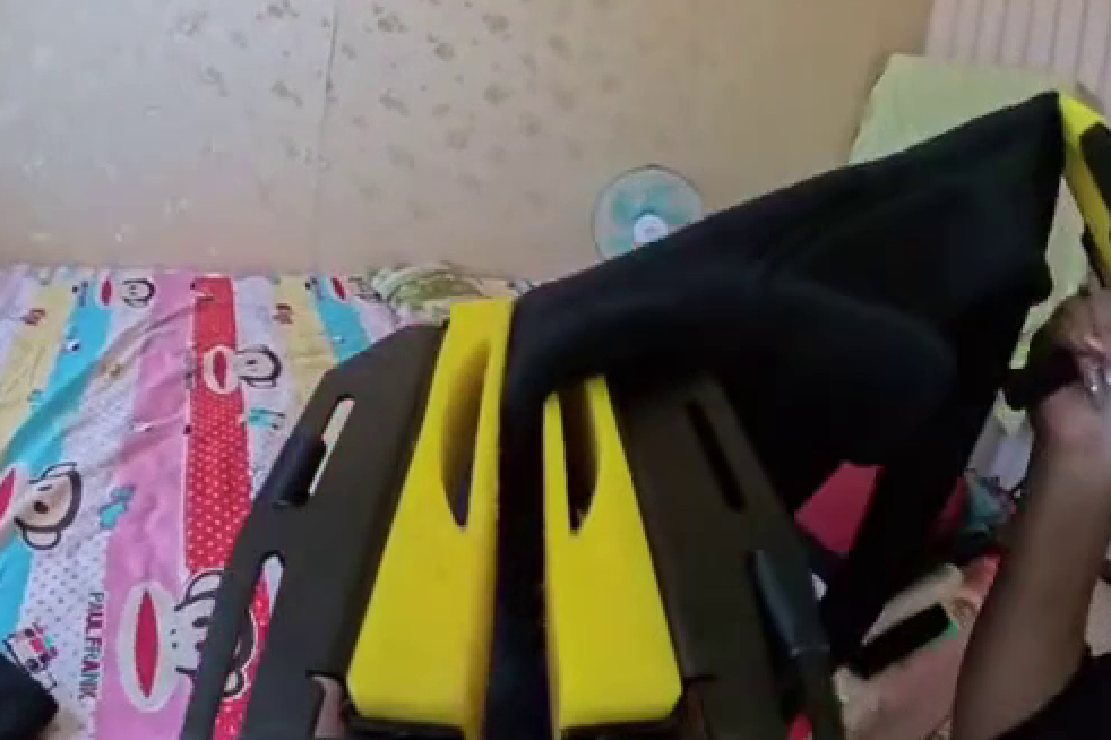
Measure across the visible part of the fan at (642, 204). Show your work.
True span: about 35.3 cm
Edges: (593, 228), (689, 183)
Span in pixels = sqrt((689 - 593)^2 + (228 - 183)^2) = 106 px
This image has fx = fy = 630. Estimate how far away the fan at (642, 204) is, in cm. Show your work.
Distance from the camera = focal length * true span / span in pixels = 630 * 35.3 / 106 = 209.8 cm
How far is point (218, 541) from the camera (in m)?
0.85
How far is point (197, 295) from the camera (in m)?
1.67
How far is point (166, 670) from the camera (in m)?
0.63
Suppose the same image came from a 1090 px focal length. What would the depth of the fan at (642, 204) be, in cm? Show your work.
Distance from the camera = focal length * true span / span in pixels = 1090 * 35.3 / 106 = 363.0 cm
